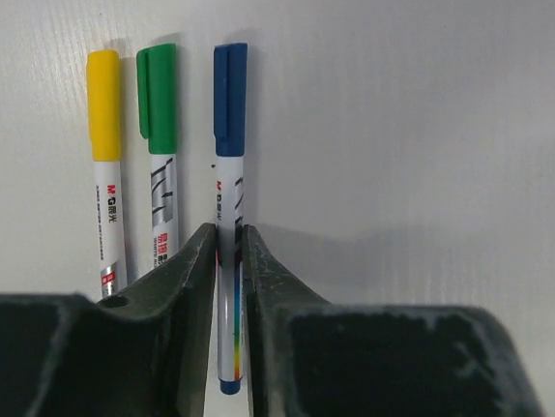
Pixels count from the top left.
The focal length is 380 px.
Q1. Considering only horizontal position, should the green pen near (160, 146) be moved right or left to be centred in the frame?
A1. Right

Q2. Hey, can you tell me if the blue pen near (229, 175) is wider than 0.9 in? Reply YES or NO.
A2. NO

